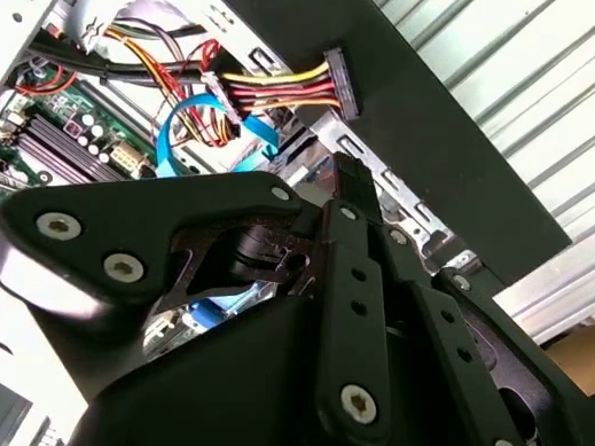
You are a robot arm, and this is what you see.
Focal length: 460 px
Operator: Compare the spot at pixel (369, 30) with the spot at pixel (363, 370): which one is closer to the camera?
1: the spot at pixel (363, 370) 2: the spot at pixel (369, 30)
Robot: 1: the spot at pixel (363, 370)
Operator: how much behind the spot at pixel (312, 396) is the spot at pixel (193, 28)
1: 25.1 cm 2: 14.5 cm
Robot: 1: 25.1 cm
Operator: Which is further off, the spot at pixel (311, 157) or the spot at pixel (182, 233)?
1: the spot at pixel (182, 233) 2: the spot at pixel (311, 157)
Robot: 2: the spot at pixel (311, 157)
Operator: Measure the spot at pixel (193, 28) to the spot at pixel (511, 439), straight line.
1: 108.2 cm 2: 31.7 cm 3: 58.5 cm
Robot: 2: 31.7 cm
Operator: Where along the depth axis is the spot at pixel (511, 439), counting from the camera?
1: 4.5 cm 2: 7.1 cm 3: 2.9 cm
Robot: 2: 7.1 cm
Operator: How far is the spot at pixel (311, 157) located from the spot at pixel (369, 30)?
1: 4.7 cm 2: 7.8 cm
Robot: 2: 7.8 cm
